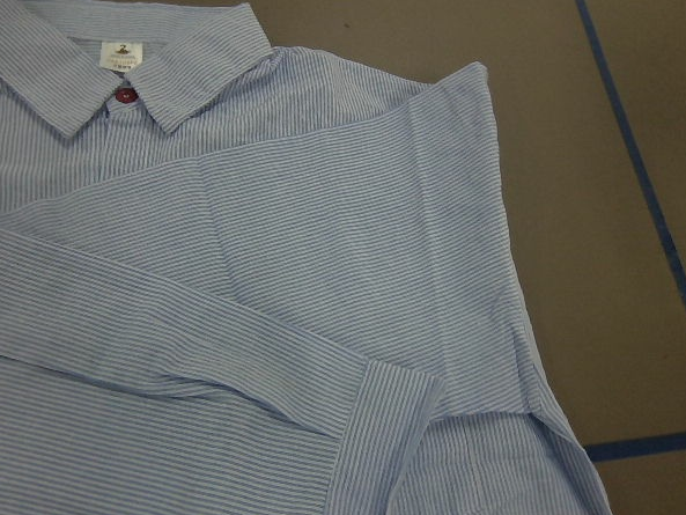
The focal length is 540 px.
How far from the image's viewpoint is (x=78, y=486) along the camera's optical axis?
0.251 meters

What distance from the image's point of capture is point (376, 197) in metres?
0.351

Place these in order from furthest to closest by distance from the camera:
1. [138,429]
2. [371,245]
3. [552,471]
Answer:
[371,245], [552,471], [138,429]

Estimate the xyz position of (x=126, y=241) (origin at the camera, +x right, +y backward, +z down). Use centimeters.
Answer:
(-12.3, -30.8, -0.9)

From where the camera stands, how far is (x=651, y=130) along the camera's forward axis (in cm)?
42.2

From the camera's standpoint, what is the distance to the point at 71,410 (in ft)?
0.870

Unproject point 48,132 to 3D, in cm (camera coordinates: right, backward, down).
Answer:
(-17.8, -32.8, -7.5)

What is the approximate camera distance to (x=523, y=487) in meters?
0.286

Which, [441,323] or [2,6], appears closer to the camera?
[441,323]

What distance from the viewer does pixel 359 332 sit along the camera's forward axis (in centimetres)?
30.9

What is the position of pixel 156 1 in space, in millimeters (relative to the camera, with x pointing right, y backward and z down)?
(-132, -383, -181)

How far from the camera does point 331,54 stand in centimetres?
39.0

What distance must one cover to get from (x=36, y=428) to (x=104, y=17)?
10.60 inches

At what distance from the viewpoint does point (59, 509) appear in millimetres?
246

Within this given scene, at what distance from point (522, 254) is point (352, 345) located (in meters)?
0.133

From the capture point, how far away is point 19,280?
0.943 feet

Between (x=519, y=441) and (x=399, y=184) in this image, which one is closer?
(x=519, y=441)

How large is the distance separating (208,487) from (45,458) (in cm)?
7.7

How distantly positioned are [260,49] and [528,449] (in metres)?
0.305

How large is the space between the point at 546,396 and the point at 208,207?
223mm

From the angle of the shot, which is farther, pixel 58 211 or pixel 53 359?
pixel 58 211

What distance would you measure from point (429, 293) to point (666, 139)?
251mm

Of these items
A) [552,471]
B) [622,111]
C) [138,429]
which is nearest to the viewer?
[138,429]
